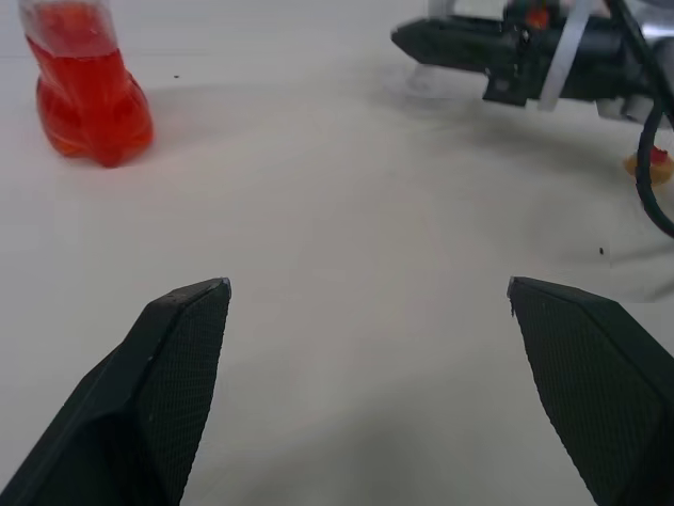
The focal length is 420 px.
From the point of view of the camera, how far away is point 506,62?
0.26m

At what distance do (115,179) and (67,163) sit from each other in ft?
0.10

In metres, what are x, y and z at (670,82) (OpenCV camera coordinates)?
(0.178, -0.091, 0.222)

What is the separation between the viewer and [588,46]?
9.34 inches

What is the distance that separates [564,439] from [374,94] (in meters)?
0.29

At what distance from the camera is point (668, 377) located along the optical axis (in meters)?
0.06

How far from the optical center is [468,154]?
29.2 cm

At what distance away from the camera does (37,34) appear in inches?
7.41

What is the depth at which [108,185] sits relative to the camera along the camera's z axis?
22.7 cm

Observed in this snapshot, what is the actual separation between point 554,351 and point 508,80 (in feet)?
0.76

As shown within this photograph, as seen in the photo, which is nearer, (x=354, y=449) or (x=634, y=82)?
(x=354, y=449)

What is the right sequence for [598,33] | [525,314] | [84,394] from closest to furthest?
[84,394] → [525,314] → [598,33]

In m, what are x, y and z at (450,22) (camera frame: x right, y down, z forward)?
(0.074, -0.149, 0.270)

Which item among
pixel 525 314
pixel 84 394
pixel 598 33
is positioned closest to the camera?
pixel 84 394

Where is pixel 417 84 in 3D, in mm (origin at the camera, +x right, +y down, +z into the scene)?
(67, -139, 347)

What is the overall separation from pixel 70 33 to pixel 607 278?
302mm

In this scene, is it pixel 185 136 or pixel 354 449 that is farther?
pixel 185 136

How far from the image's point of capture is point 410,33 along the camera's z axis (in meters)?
0.28

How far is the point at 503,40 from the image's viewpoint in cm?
25.2

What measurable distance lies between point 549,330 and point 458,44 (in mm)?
238

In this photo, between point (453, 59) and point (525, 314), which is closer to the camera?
point (525, 314)

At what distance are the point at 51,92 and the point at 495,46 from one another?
0.25 m

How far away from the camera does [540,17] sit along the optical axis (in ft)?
0.80
